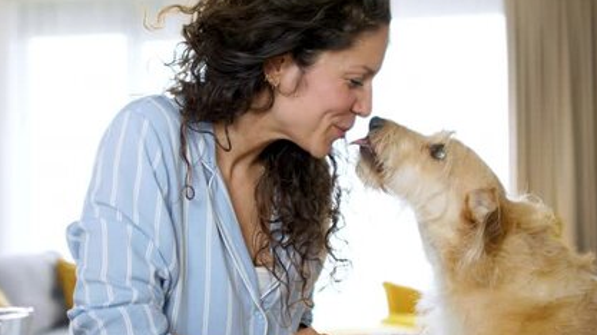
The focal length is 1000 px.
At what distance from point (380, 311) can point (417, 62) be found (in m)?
1.83

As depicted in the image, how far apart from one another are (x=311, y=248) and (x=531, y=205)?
49 cm

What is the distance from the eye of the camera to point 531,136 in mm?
6769

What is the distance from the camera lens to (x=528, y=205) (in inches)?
79.4

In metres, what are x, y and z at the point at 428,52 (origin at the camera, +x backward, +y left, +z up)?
(-7.19, -0.94, 0.83)

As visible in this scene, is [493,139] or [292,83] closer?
[292,83]

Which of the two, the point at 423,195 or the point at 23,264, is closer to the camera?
the point at 423,195

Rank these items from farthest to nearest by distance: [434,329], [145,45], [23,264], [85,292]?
1. [145,45]
2. [23,264]
3. [434,329]
4. [85,292]

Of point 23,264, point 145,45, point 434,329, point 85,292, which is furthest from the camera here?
point 145,45

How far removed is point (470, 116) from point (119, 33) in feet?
8.93

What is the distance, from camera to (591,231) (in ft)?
21.8

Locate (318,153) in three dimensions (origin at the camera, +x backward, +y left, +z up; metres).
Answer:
(-1.72, -0.03, 0.02)

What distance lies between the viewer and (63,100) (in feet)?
25.3

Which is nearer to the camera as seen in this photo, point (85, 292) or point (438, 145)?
point (85, 292)

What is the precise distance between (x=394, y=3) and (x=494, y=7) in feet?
2.35

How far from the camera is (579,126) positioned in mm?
6732

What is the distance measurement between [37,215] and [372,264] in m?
2.63

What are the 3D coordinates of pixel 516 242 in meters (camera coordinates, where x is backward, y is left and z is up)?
(-1.95, -0.42, -0.15)

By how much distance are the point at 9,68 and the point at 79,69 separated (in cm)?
58

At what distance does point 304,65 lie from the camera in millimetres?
1668

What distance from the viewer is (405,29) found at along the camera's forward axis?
723 centimetres

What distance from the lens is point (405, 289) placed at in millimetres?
5732

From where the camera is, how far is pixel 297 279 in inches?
70.2
